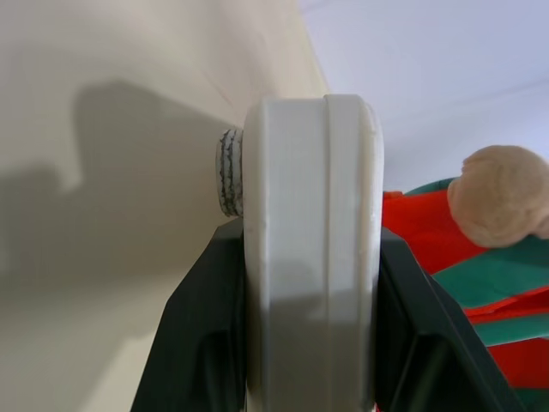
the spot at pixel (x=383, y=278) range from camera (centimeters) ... 6.5
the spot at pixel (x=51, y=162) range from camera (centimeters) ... 9.5
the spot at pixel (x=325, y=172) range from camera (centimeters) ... 6.5
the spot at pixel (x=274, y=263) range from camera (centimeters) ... 6.5
